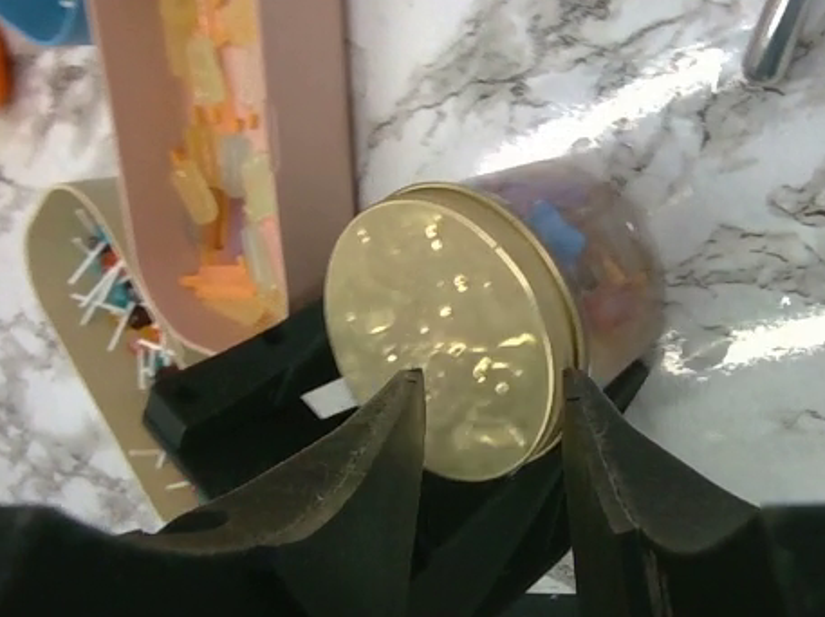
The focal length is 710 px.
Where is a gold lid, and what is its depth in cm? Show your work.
Location: (437, 285)
Edge pixels: (364, 213), (540, 449)
Size in pixels = √((540 - 364)² + (449 - 213)²) = 294 px
True size ≈ 7.8 cm
Distance from the camera = focal length × true size / size in pixels = 710 × 7.8 / 294 = 18.8 cm
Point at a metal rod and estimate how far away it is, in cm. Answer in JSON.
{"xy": [775, 36], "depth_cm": 17.2}
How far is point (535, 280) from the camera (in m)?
0.17
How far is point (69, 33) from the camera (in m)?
0.29
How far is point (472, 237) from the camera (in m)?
0.17
